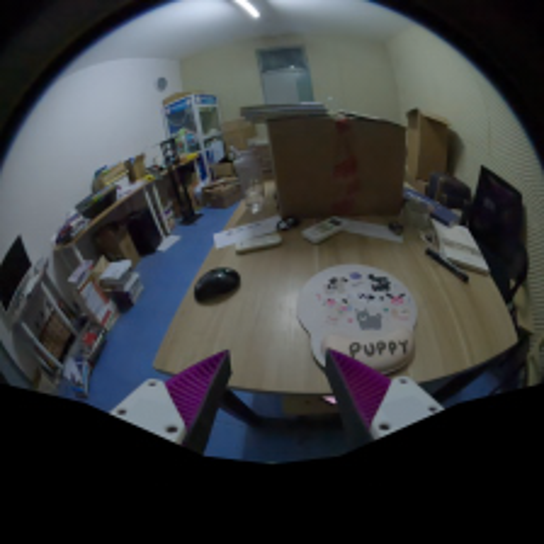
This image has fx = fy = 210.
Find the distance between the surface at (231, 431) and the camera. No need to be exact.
77 cm

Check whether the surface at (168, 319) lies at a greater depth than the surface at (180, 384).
Yes

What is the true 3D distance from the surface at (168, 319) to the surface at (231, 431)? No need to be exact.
91 cm

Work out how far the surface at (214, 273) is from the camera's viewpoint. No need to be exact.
44 cm

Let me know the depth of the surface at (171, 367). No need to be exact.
31 cm

